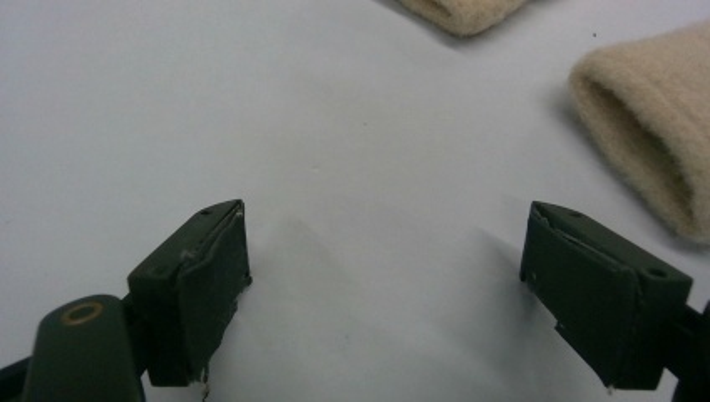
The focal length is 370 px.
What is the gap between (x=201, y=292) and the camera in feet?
0.212

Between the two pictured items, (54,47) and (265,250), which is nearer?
(265,250)

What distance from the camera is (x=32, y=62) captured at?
144 mm

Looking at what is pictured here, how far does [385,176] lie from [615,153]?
7.9 cm

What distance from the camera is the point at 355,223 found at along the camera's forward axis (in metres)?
0.116

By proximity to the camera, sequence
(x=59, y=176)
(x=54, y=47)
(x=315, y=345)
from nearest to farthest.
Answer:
(x=315, y=345), (x=59, y=176), (x=54, y=47)

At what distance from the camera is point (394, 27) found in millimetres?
161

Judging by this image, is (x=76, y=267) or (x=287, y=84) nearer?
(x=76, y=267)

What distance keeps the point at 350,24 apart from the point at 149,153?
0.099 meters

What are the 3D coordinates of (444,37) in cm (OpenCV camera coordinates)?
(3.9, -7.1, 15.9)

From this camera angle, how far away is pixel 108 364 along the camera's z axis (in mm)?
47

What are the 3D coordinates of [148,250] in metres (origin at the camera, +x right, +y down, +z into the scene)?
(-0.063, 0.015, 0.110)

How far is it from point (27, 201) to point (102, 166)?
2.4 cm

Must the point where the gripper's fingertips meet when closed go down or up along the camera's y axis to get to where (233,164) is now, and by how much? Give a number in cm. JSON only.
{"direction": "up", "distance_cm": 1.9}

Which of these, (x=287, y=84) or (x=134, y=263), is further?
(x=287, y=84)

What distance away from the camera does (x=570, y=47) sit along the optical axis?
159 mm

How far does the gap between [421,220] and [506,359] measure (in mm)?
46

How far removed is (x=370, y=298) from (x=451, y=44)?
115mm

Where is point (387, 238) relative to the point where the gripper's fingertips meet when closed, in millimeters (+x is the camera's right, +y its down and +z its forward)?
(2, 5, 1)

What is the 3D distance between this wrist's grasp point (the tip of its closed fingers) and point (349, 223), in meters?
0.011

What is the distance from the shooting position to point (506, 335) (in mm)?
101

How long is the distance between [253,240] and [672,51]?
0.496 ft

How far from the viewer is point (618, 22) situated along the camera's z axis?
0.169 meters

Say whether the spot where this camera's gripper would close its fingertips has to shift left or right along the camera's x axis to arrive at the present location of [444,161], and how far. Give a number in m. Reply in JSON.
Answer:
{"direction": "right", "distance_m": 0.023}

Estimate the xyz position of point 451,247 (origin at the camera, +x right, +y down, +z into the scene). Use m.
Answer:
(0.030, 0.014, 0.113)

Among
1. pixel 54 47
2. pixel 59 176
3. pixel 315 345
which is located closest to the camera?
pixel 315 345

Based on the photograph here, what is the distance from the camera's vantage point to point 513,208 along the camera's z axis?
12.0 cm
